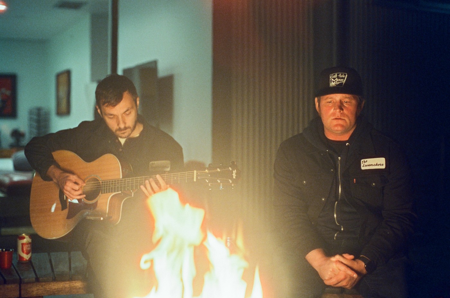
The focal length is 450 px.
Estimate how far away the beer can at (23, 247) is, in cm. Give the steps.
Opposite edges: (24, 233), (24, 261)
True span: about 18.2 cm
Span in the image = 261 - 233 = 28 px
Distance = focal length * true span / span in the image = 450 * 18.2 / 28 = 292.5 cm
